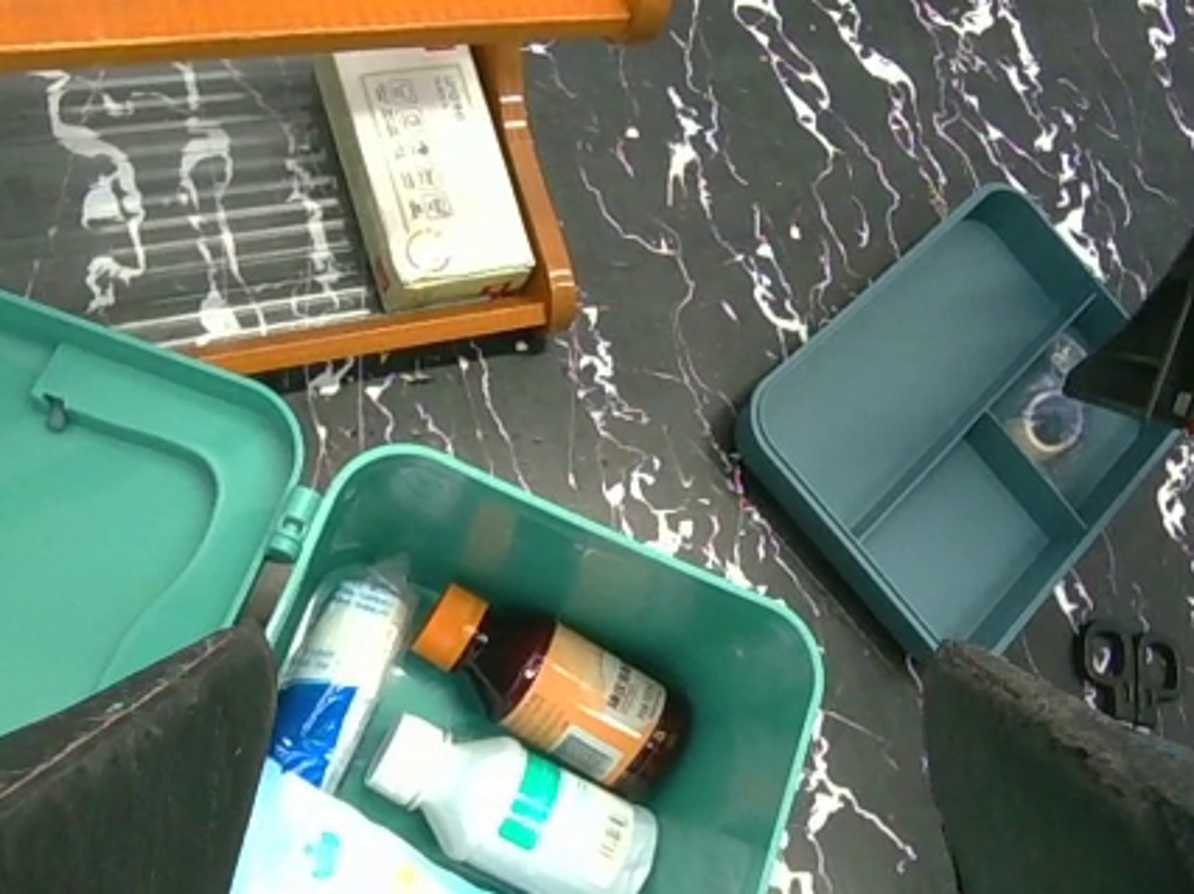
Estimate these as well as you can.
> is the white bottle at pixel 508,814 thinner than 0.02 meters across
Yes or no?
no
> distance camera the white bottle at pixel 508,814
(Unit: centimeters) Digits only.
36.7
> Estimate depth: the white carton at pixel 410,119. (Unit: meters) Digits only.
0.422
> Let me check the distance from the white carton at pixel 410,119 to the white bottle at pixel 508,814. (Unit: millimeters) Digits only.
262
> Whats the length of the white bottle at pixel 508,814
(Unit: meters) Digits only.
0.099
